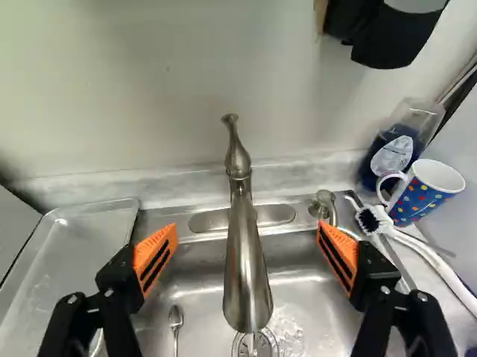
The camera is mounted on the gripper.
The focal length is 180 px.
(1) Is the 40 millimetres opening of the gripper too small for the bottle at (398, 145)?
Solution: Yes.
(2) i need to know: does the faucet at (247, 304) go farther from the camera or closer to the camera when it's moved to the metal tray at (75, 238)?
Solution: Farther.
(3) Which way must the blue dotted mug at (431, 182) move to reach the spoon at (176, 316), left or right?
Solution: Left.
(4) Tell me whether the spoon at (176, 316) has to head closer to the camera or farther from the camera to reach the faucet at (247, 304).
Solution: Closer.
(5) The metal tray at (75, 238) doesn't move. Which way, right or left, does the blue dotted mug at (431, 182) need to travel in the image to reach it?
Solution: Left.
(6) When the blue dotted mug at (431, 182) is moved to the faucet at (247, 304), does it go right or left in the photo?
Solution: Left.
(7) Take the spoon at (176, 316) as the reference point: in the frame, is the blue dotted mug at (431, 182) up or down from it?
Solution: Up.
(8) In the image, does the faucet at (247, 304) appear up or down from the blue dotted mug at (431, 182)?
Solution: Down.
